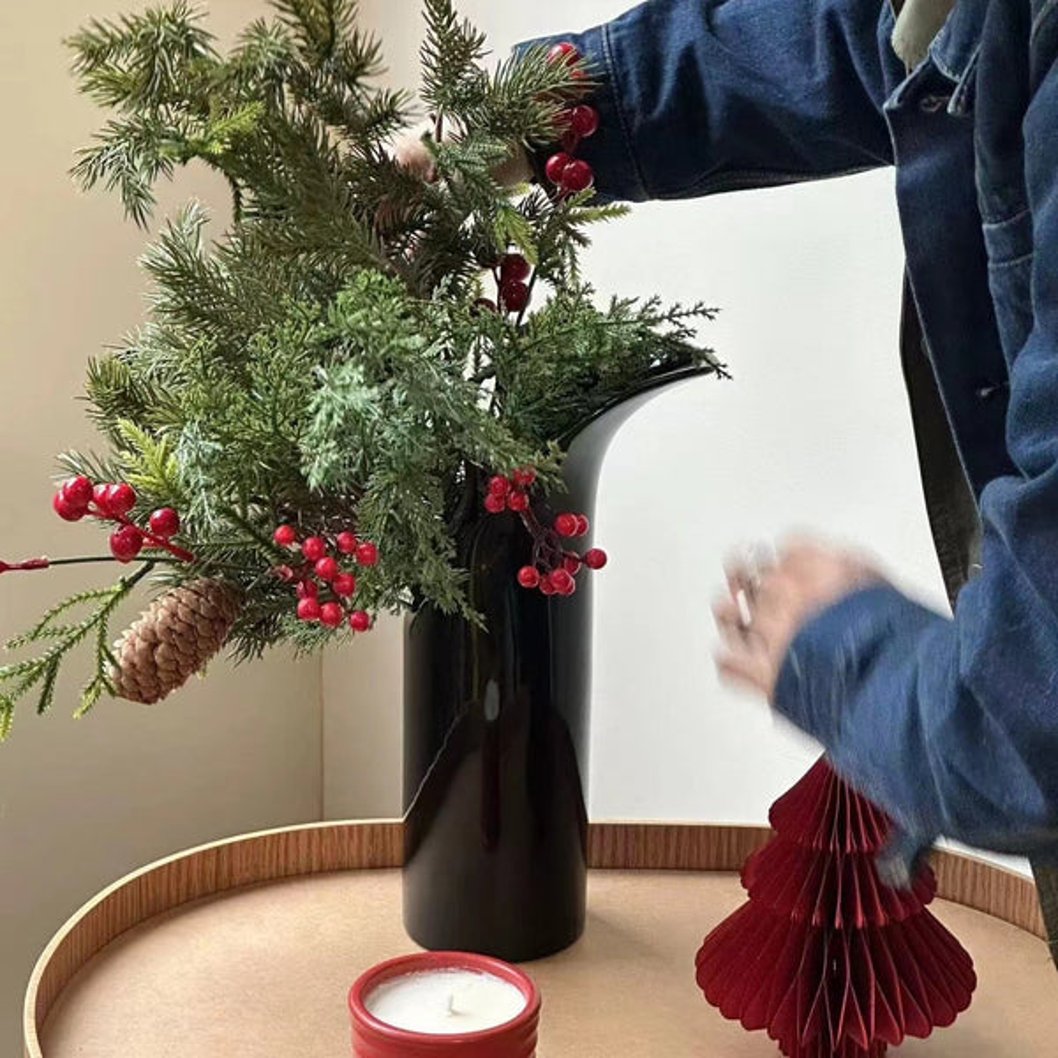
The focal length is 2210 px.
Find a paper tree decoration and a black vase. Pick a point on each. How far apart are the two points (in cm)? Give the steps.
Paper tree decoration: at (834, 937), depth ≈ 103.9 cm
Black vase: at (505, 739), depth ≈ 109.9 cm
Offset across the image ≈ 17.9 cm
Depth offset = 109.9 - 103.9 = 6.0 cm
Straight-line distance = √(offset across the image² + depth offset²) = √(17.9² + 6.0²) = 18.9 cm
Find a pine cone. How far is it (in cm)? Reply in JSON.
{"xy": [173, 639], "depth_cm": 100.5}
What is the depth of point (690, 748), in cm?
150.8
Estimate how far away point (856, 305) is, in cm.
135.6
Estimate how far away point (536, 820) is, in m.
1.110
